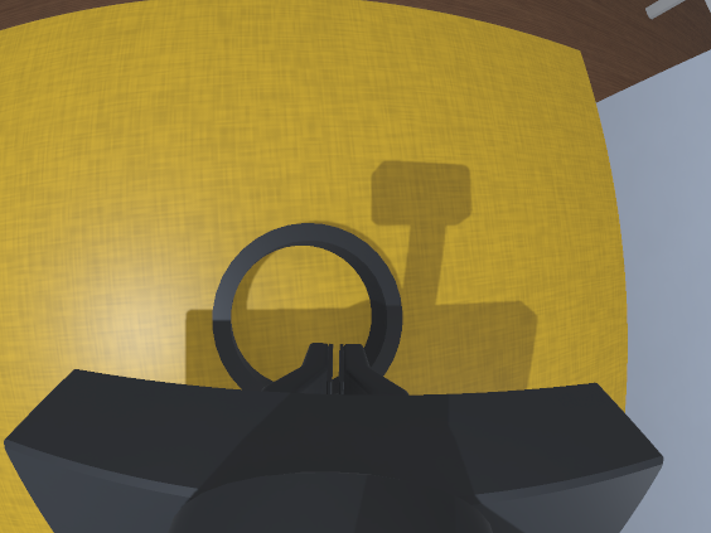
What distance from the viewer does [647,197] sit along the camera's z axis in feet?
1.270

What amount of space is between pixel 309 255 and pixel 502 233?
0.417ft

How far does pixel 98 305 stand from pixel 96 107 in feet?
0.364

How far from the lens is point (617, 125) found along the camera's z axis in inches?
16.24

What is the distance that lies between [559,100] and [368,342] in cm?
24.4

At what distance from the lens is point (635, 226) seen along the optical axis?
1.344 feet

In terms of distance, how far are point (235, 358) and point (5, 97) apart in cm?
21.4

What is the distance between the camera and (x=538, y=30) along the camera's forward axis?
4.380ft

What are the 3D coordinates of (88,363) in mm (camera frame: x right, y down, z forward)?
(-140, 52, 172)

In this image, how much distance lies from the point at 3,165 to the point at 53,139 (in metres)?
0.037

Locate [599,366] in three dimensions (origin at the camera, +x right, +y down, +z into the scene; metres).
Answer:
(0.198, 0.080, 0.272)

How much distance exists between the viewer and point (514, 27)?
1293mm

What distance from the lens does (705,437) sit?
30.2 cm

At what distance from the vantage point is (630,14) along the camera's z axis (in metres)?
1.629

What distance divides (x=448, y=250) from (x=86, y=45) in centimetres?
25.8

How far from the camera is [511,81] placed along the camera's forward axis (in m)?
0.259

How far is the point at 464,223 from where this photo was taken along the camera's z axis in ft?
0.782

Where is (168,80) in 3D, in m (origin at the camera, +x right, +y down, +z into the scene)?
(-0.105, -0.106, 0.190)
